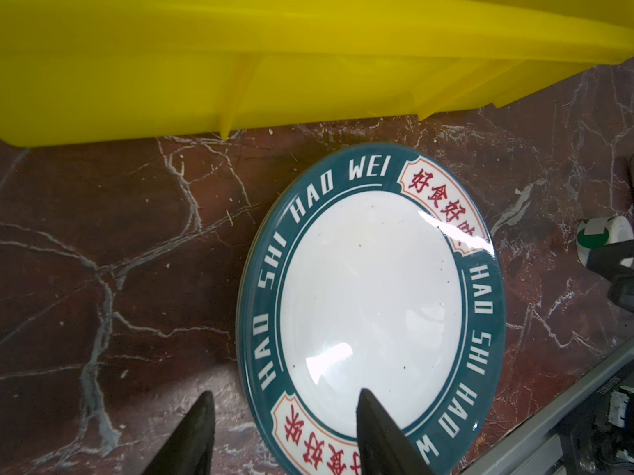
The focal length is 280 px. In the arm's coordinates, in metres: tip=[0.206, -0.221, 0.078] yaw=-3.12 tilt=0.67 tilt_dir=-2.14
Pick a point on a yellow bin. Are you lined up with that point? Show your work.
Yellow bin: at (243, 83)
Spot straight below the gripper: (248, 366)
Offset right in the picture: about -0.013 m
Offset up in the picture: about 0.109 m
Picture right, in the arm's axes = (cos(yaw), sin(yaw)) = (cos(-3.12), sin(-3.12)) = (-1.000, -0.022)
Picture up, in the arm's axes = (-sin(yaw), cos(yaw)) = (0.022, -1.000)
Move = offset right * picture right + offset up * picture up = -0.013 * (-1.000, -0.022) + 0.109 * (0.022, -1.000) = (0.015, -0.109) m
New position = tip + move = (0.206, -0.221) + (0.015, -0.109) = (0.221, -0.330) m
Distance to move = sqrt(0.015^2 + (-0.109)^2) = 0.110 m
Lined up (within 0.02 m)? 0.110 >= 0.02, so no
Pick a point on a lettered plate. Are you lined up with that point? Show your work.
Lettered plate: at (372, 303)
Spot straight below the gripper: (248, 366)
Offset right in the picture: about 0.093 m
Offset up in the picture: about 0.022 m
Picture right, in the arm's axes = (cos(yaw), sin(yaw)) = (cos(-3.12), sin(-3.12)) = (-1.000, -0.022)
Picture up, in the arm's axes = (-sin(yaw), cos(yaw)) = (0.022, -1.000)
Move = offset right * picture right + offset up * picture up = 0.093 * (-1.000, -0.022) + 0.022 * (0.022, -1.000) = (-0.093, -0.024) m
New position = tip + move = (0.206, -0.221) + (-0.093, -0.024) = (0.113, -0.245) m
Distance to move = sqrt((-0.093)^2 + (-0.024)^2) = 0.096 m
Lined up (within 0.02 m)? 0.096 >= 0.02, so no
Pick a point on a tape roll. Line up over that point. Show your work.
Tape roll: at (599, 231)
Spot straight below the gripper: (248, 366)
Offset right in the picture: about 0.388 m
Offset up in the picture: about 0.081 m
Picture right, in the arm's axes = (cos(yaw), sin(yaw)) = (cos(-3.12), sin(-3.12)) = (-1.000, -0.022)
Picture up, in the arm's axes = (-sin(yaw), cos(yaw)) = (0.022, -1.000)
Move = offset right * picture right + offset up * picture up = 0.388 * (-1.000, -0.022) + 0.081 * (0.022, -1.000) = (-0.386, -0.090) m
New position = tip + move = (0.206, -0.221) + (-0.386, -0.090) = (-0.180, -0.311) m
Distance to move = sqrt((-0.386)^2 + (-0.090)^2) = 0.396 m
Lined up already (within 0.02 m)? 0.396 >= 0.02, so no
